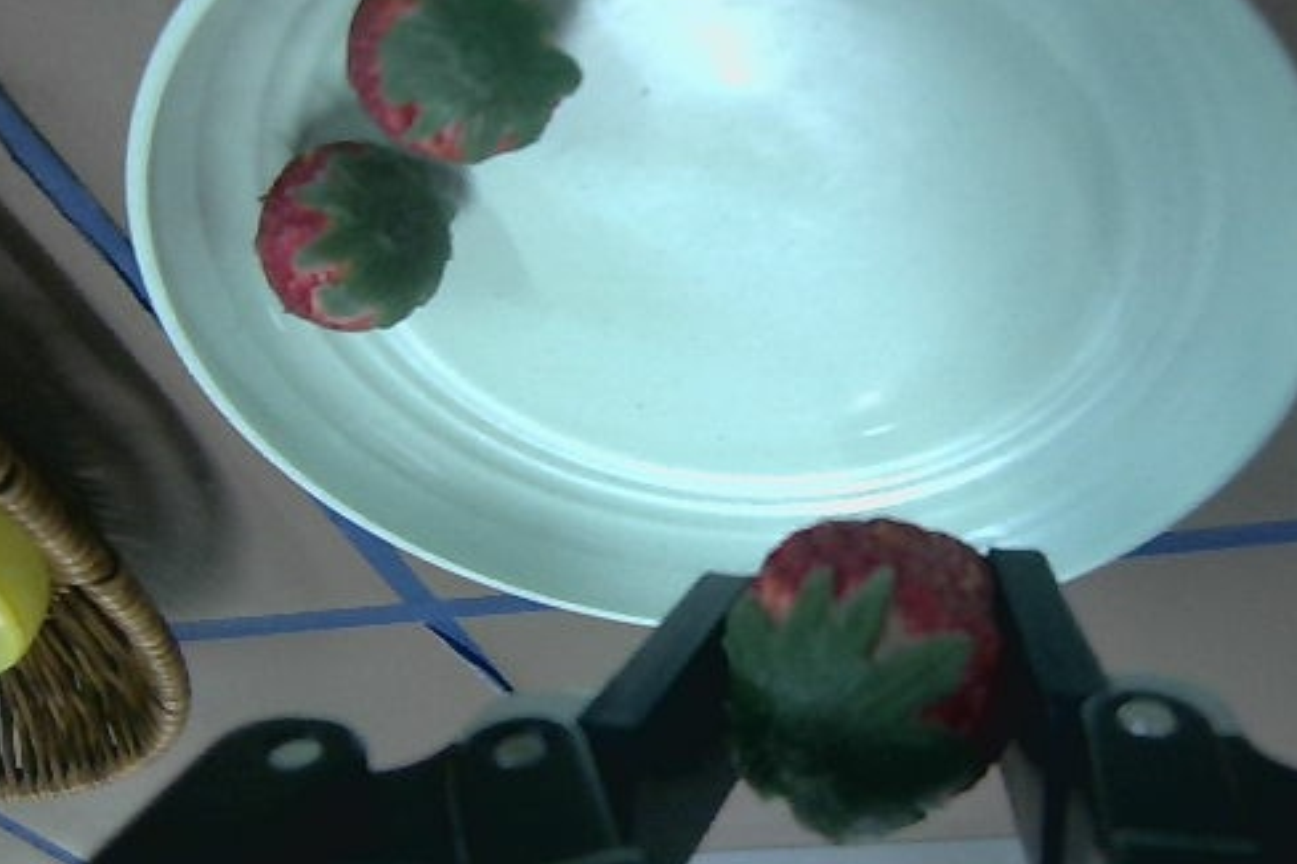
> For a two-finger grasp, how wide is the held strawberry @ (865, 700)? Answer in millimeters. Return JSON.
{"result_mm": 29}
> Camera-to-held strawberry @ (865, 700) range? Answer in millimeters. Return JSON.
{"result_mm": 121}
